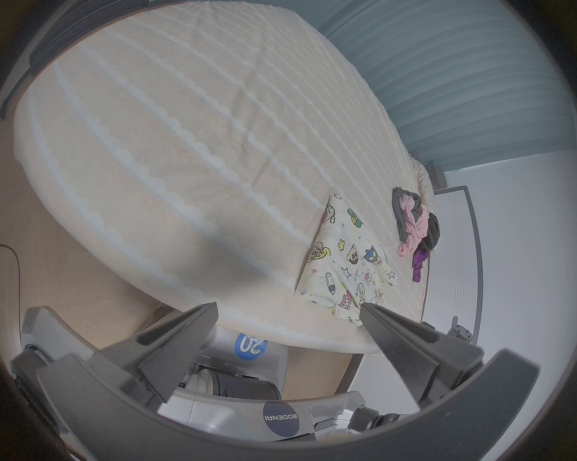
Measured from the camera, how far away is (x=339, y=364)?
1.004 m

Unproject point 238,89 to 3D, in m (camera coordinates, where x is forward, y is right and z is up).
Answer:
(0.215, -0.089, 0.254)

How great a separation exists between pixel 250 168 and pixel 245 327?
0.234 m

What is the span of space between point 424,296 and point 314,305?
122.0cm

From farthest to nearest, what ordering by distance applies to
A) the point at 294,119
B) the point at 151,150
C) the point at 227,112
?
1. the point at 294,119
2. the point at 227,112
3. the point at 151,150

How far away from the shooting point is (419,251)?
2.309ft

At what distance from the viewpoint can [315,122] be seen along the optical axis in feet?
1.069

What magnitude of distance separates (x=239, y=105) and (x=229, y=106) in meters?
0.020

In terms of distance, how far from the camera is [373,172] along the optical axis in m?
0.479

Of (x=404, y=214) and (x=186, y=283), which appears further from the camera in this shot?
(x=404, y=214)

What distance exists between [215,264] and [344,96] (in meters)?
0.682

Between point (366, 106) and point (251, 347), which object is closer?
point (251, 347)

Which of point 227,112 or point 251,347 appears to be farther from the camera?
point 251,347

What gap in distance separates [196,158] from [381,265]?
437 millimetres

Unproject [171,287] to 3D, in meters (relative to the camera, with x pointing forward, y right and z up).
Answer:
(0.149, -0.136, -0.067)

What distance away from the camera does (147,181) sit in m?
0.137

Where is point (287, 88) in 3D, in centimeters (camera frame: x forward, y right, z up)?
(28.7, -0.1, 33.1)

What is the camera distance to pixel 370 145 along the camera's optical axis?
0.511 meters

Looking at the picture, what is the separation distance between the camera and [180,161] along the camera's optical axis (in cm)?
16.2

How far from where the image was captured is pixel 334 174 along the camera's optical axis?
33.9 cm

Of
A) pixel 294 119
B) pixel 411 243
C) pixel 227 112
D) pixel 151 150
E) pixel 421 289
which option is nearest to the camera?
pixel 151 150

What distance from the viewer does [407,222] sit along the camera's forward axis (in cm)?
58.5

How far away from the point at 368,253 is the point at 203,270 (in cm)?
33.1
